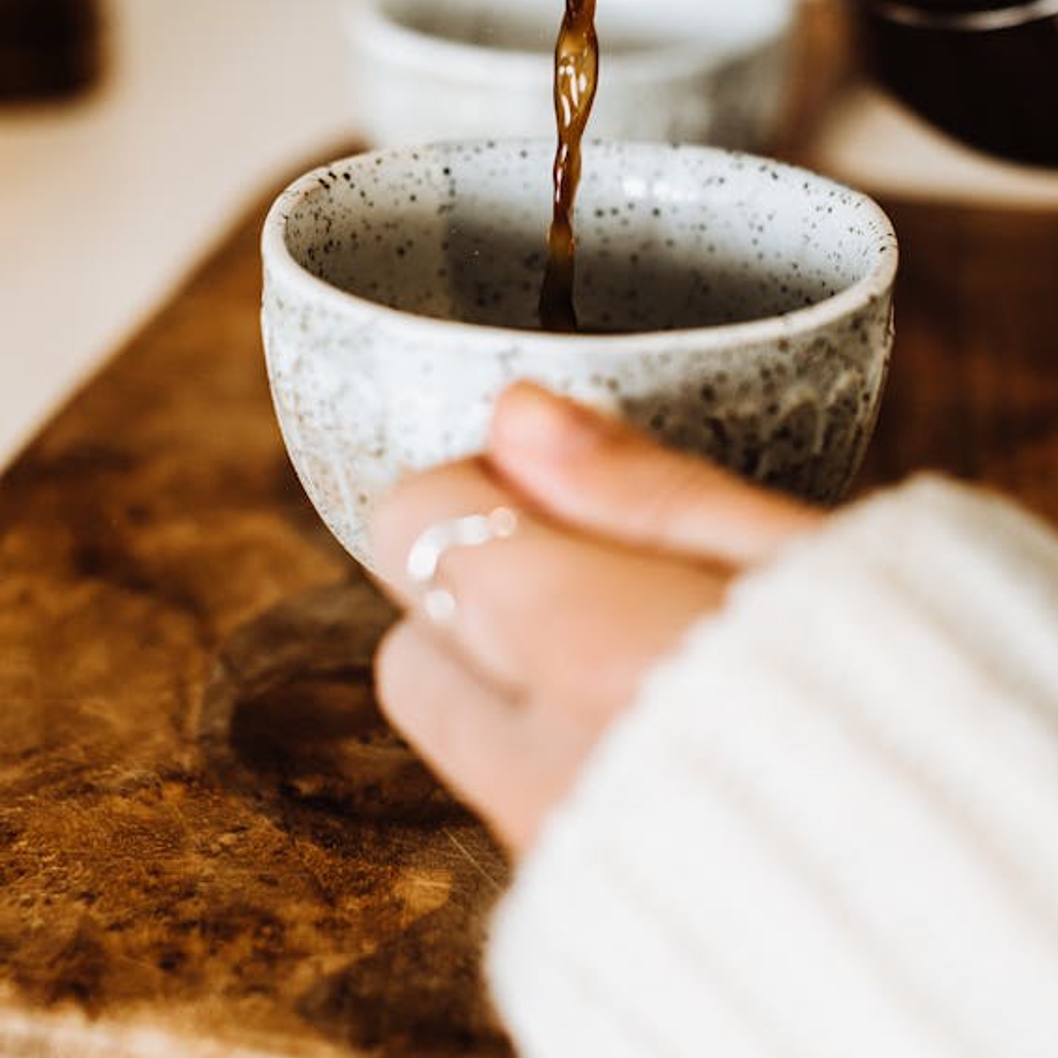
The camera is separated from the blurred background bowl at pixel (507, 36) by 0.652 metres.
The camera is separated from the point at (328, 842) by 0.437 metres.
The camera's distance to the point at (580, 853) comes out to 0.361 metres.
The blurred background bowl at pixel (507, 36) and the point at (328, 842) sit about 0.259 metres from each other.
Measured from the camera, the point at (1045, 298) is 0.653 metres away.
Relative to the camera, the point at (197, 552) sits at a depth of 0.522 metres.
